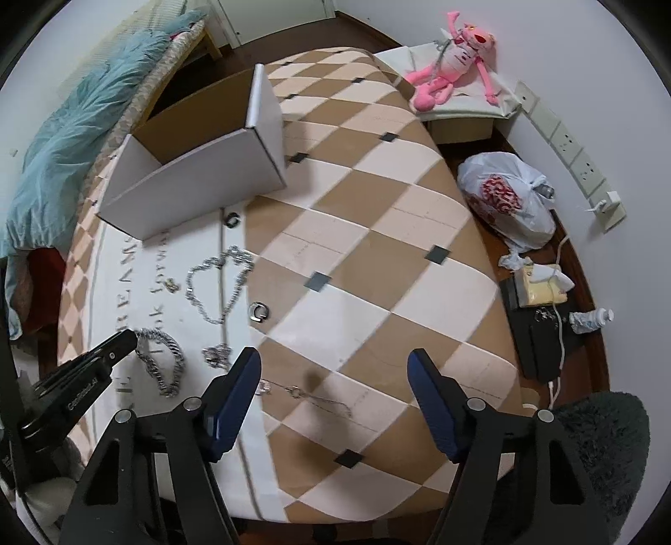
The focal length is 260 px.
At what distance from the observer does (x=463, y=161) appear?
2.180 feet

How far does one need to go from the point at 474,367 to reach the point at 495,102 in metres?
0.772

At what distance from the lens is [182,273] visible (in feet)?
0.663

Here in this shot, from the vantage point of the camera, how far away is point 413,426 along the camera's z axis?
139 mm

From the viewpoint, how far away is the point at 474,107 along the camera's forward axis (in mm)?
508

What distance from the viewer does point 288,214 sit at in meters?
0.197

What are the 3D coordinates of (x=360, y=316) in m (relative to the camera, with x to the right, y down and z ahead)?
(0.018, 0.020, 0.165)

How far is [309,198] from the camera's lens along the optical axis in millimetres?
198

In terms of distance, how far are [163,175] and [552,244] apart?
85.5cm

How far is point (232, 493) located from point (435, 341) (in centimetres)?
19.0

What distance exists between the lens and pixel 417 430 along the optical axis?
138mm

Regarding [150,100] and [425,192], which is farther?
[150,100]

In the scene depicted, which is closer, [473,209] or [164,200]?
[164,200]

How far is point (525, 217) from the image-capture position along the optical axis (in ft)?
1.510

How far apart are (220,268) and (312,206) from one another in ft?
0.290

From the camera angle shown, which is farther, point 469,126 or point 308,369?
point 469,126

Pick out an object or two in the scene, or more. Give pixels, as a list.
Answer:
- pink plush toy (453, 63)
- thin chain earring (310, 396)

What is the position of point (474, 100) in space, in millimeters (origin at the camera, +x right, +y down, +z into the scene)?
(406, -532, 517)
